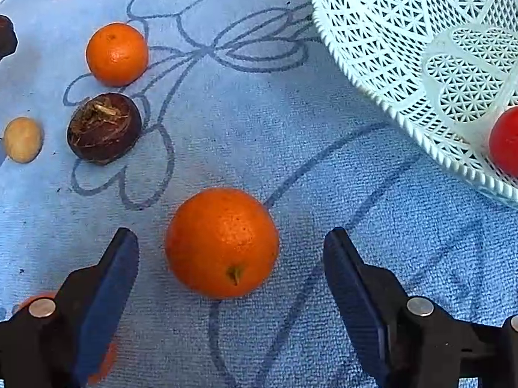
the orange located at [220, 237] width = 0.04 meters.
more remote of the orange located at [220, 237] and the pale blue lattice basket = The pale blue lattice basket.
